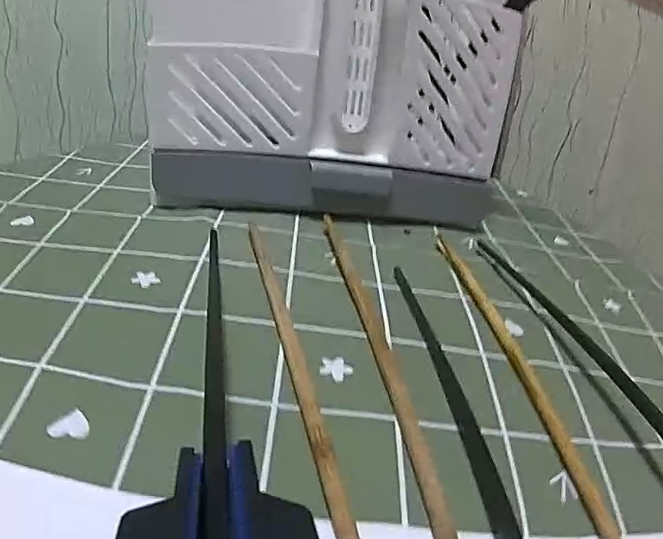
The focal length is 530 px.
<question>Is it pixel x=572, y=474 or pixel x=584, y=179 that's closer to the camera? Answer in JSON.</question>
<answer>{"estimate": "pixel x=572, y=474"}</answer>
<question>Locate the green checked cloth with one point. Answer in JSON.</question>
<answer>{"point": [72, 317]}</answer>
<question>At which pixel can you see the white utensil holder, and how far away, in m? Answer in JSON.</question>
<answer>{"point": [320, 84], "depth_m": 0.321}</answer>
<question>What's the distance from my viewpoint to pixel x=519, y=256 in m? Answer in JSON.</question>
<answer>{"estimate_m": 0.362}</answer>
